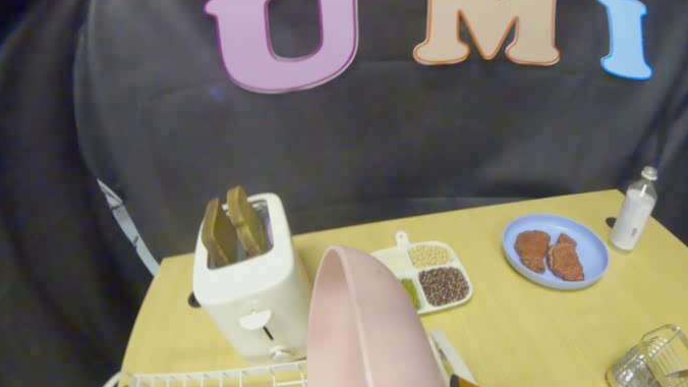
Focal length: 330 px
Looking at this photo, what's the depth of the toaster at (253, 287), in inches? 12.2
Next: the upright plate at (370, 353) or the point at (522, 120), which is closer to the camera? upright plate at (370, 353)
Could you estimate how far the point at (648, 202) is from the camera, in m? 0.433
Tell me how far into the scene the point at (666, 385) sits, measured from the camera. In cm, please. 16.7
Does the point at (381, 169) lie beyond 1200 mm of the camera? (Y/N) N
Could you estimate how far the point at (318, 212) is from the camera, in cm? 79.9
